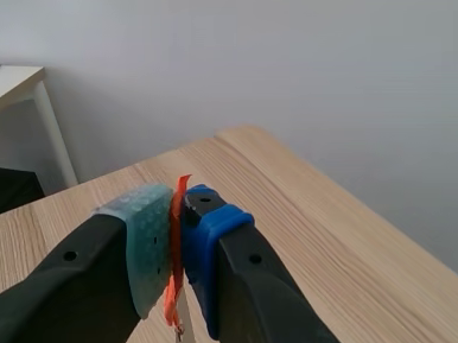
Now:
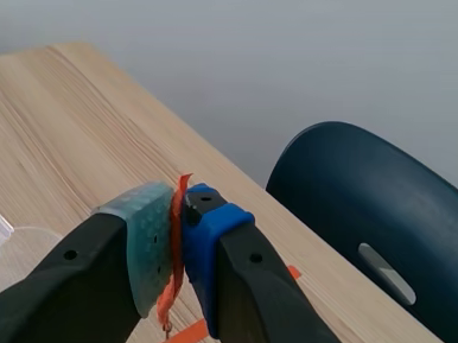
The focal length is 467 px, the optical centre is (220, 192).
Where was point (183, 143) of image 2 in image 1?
[399, 258]
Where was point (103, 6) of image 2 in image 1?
[262, 79]
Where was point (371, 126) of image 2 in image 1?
out of view
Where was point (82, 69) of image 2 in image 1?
[254, 161]
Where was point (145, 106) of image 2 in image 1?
[337, 205]
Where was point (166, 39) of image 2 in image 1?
[335, 107]
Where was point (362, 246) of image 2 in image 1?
out of view
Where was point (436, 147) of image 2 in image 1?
out of view
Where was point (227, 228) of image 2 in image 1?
on the gripper
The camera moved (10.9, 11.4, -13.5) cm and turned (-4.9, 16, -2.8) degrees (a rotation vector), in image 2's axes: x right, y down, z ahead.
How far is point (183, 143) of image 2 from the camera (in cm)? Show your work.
Match in image 1: (399, 258)
Lens distortion: small
Without the rotation = (399, 258) rotated by (4.9, -16, 2.8) degrees = (258, 220)
Parallax in y = 220 - 143 = 77 px
Pixels from centre = 220 - 192 = 28 px
Depth = (focal length * move down - pixels from centre * move ahead) / parallax = (467 * 11.4 - 28 * (-13.5)) / 77 = (5323.8 - (-378)) / 77 = 5701.8 / 77 = 74.0 cm
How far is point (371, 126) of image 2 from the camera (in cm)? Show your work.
Match in image 1: out of view, so can't triangulate
Depth ~ 116.4 cm
